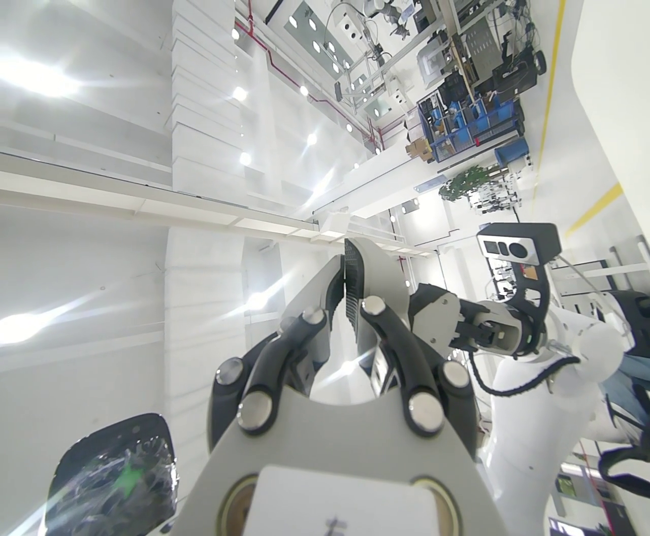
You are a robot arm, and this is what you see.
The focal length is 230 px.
Depth-wise, of the point at 96,338 and the point at 190,48, the nearer is the point at 96,338.
Measured from the camera, the farther of the point at 109,501 and the point at 546,243 is the point at 109,501.
As the crow flies, the point at 501,470 to the point at 546,243 is 0.36 meters.
In this photo, of the point at 181,309 and the point at 296,193, the more distant one is the point at 296,193.
Measured from the camera, the point at 501,470 is 0.34 meters away.
Between the point at 190,48 and the point at 109,501, the distance is 5.86 meters.
